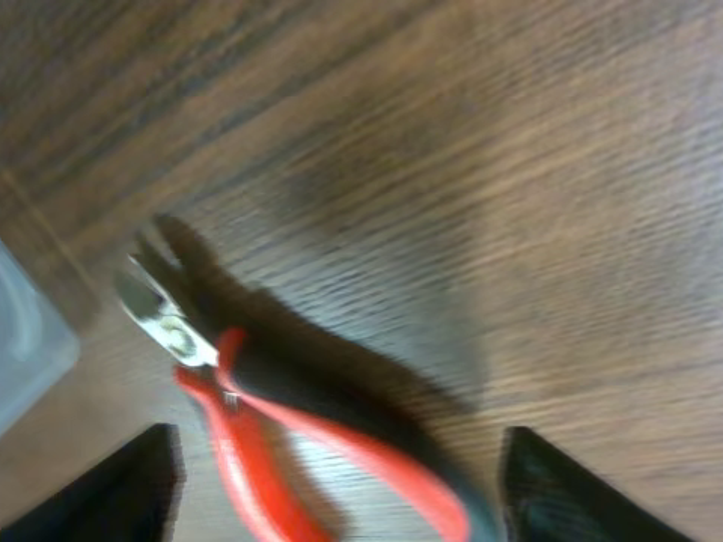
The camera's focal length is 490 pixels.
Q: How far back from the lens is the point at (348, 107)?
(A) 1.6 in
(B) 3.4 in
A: B
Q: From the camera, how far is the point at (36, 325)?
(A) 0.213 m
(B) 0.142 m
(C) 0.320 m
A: B
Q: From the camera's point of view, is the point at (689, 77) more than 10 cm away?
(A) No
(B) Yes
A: A
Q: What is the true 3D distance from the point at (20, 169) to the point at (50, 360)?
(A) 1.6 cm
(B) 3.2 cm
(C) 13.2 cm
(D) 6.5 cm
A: D
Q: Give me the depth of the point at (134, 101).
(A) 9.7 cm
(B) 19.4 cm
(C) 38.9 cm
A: A
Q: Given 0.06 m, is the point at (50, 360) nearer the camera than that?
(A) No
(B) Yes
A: A
